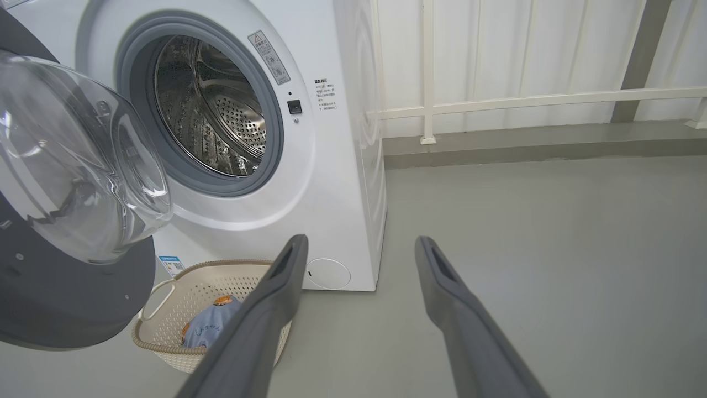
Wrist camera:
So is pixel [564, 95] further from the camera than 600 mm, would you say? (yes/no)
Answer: Yes
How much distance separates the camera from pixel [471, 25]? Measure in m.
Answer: 1.050
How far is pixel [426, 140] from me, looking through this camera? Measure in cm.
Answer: 125.1
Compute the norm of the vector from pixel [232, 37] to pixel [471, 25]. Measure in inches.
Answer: 39.4
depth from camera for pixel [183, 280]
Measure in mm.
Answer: 635
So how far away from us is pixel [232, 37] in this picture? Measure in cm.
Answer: 41.9
